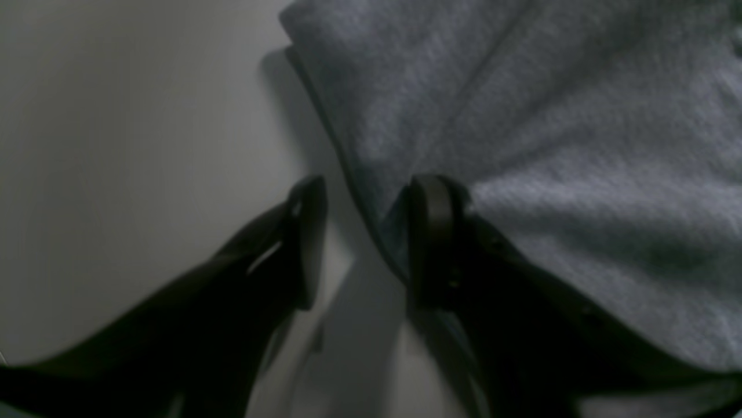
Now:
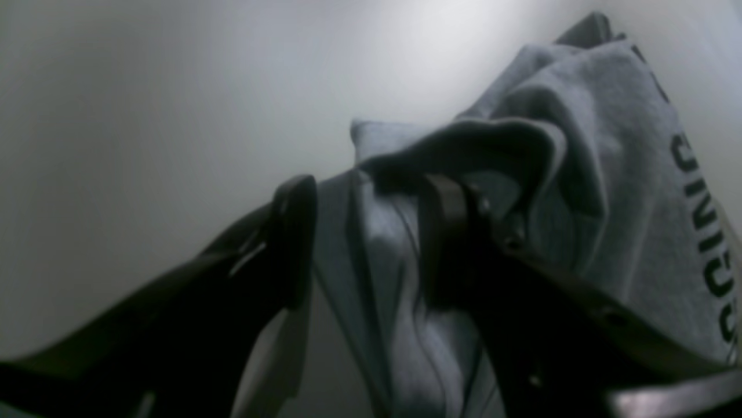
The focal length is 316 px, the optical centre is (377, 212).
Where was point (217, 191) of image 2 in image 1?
[225, 25]
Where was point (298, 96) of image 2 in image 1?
out of view
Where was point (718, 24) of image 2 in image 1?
out of view
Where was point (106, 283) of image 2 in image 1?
[111, 122]
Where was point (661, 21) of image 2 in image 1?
out of view
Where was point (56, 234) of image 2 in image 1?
[65, 68]
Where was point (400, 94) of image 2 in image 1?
out of view
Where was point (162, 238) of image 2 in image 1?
[166, 76]
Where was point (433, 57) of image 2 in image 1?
out of view
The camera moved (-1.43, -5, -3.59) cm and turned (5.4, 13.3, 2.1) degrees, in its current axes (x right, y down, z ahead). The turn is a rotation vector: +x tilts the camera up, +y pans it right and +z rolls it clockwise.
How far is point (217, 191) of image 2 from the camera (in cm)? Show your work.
Same point in image 1: (225, 25)
Lens distortion: small
With the camera's turn undone = (225, 25) rotated by (-5.4, -13.3, -2.1) degrees = (126, 46)
Shift in y = 46 - 191 = -145 px
Pixels from centre = 46 - 212 = -166 px
Depth = (focal length * move down - pixels from centre * move ahead) / shift = (316 * (-5) - (-166) * (-3.59)) / (-145) = (-1580 - 595.94) / (-145) = -2175.94 / (-145) = 15.0 cm
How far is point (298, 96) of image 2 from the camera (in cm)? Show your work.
Same point in image 1: out of view, so can't triangulate
Depth: about 16.4 cm
